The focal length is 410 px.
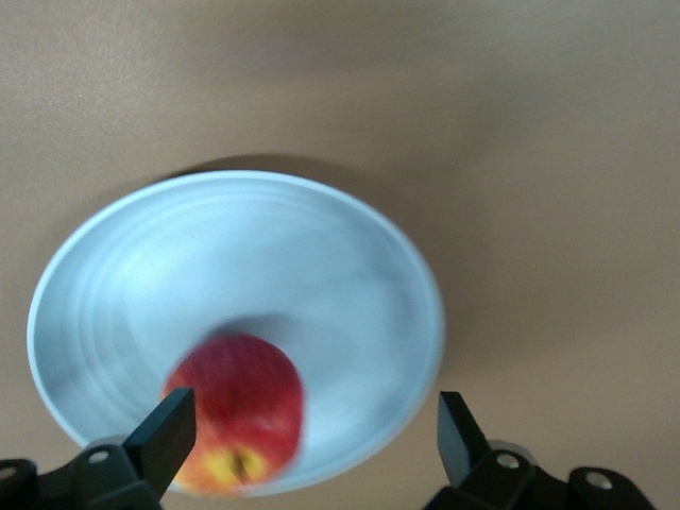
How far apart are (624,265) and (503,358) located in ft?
0.313

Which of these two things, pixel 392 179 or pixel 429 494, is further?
pixel 429 494

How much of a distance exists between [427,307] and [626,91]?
0.487 ft

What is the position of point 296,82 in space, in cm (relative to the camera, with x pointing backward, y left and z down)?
(-17.9, 2.0, -7.7)

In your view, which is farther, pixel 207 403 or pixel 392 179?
pixel 392 179

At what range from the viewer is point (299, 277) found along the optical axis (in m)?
0.213

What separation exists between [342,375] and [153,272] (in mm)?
121

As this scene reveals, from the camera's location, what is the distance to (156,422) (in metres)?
0.123

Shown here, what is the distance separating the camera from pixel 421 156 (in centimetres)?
20.3

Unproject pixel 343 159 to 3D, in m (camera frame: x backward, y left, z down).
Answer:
(-0.198, 0.000, -0.048)

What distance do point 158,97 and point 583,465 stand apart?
410mm

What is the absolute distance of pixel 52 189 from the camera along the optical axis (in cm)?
18.1

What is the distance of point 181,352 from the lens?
0.728ft

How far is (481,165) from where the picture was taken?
21.1 centimetres

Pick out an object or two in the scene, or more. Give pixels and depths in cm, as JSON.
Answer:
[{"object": "apple", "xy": [235, 411], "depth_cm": 17.4}, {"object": "blue plate", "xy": [128, 276], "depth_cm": 19.6}]

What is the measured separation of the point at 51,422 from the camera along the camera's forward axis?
0.777 feet

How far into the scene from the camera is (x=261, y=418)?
0.178m

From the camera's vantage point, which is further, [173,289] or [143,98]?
[173,289]
